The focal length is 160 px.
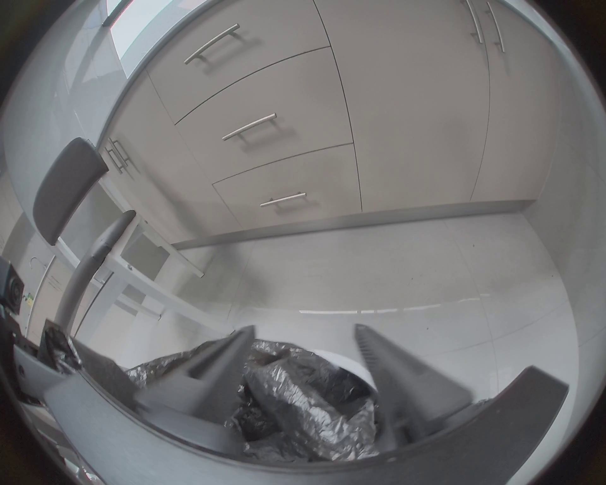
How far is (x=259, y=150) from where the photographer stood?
0.38m

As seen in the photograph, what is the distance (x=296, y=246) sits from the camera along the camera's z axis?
64.4cm

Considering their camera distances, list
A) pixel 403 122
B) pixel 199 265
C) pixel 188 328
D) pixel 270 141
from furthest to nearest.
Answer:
pixel 199 265 → pixel 188 328 → pixel 270 141 → pixel 403 122

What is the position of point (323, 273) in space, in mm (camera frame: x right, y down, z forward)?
(71, 101, 524)

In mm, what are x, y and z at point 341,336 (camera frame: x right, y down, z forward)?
(100, 243, 380)

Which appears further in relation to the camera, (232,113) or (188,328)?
(188,328)

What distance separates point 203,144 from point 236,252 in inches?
19.28

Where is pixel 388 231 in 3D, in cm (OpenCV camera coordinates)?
(30.9, -3.7, 54.7)

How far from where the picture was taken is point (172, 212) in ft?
2.01

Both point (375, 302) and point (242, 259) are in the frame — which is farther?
point (242, 259)

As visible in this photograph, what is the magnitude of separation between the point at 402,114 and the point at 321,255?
1.556ft

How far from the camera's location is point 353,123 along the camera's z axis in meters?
0.30

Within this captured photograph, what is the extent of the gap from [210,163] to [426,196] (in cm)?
65.2

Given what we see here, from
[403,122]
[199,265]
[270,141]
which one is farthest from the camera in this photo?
[199,265]

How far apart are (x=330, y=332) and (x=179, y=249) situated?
110.3 cm

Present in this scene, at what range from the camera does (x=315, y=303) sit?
46.4 centimetres

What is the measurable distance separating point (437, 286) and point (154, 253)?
1.49 meters

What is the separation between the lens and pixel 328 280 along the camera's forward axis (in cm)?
50.2

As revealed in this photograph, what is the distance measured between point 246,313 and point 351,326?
342 millimetres

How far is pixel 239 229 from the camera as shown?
2.105 ft

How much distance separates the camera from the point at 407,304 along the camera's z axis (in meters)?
0.37

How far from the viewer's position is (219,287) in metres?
0.62

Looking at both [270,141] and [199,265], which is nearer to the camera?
[270,141]
